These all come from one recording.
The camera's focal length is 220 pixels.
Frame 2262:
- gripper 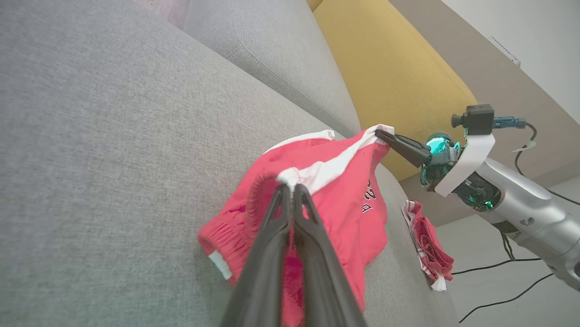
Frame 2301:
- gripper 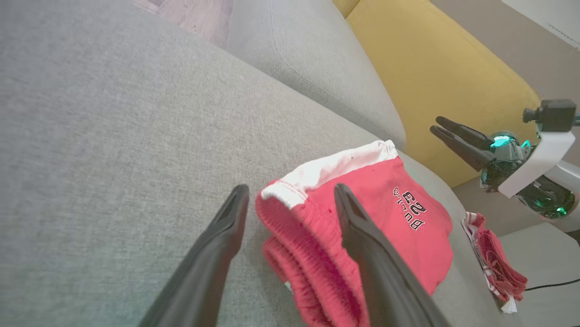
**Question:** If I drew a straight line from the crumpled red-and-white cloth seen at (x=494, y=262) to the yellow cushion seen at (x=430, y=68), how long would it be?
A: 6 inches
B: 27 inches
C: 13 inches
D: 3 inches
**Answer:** B

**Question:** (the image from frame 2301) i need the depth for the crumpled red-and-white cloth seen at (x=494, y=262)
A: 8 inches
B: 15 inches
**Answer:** B

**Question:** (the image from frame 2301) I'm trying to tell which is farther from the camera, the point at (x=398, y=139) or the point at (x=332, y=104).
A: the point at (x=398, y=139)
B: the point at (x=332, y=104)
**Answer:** A

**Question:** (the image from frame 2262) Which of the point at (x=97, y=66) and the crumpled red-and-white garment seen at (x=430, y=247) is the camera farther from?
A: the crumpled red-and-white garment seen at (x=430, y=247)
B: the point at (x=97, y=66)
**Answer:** A

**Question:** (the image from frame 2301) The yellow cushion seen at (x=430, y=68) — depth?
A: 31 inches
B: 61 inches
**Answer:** A

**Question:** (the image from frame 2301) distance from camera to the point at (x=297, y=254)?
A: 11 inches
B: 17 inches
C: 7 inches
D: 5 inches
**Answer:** D

